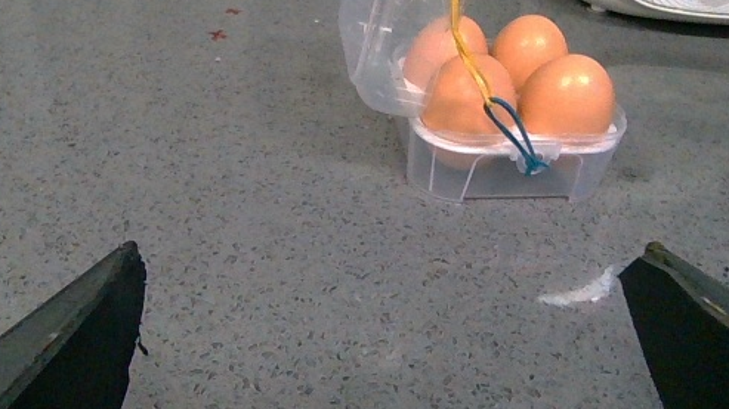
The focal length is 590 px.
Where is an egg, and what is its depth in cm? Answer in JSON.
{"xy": [567, 98], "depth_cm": 25.3}
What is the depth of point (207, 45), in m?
0.403
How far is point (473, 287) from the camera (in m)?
0.228
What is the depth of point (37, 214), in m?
0.249
